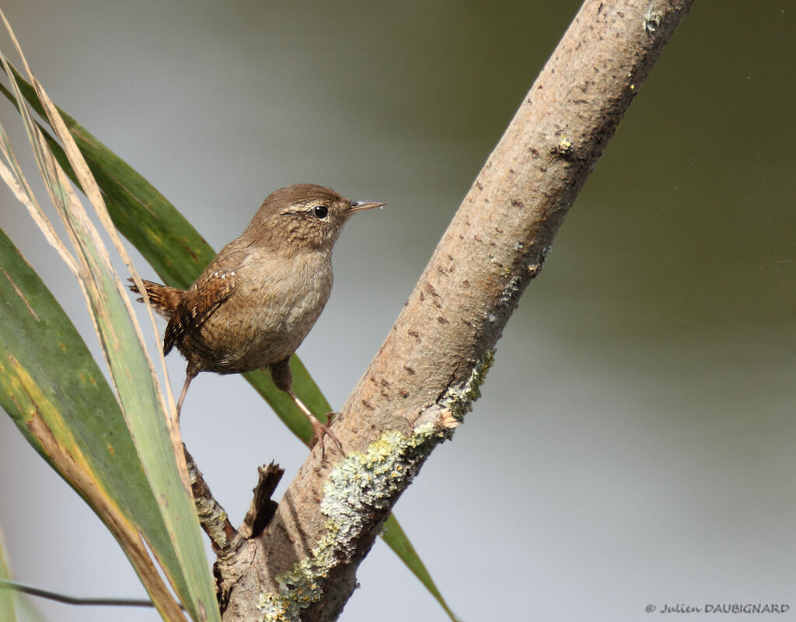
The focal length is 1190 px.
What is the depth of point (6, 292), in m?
0.25
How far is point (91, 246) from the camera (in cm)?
22.2
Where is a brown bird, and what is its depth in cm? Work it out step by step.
Location: (261, 291)
Edge pixels: (177, 414), (337, 193)
Size in pixels = sqrt((337 - 177)^2 + (414 - 193)^2) = 273 px
Actual size ≈ 8.3 cm
Depth = focal length * actual size / size in pixels = 1190 * 8.3 / 273 = 36.2 cm
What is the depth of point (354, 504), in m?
0.28
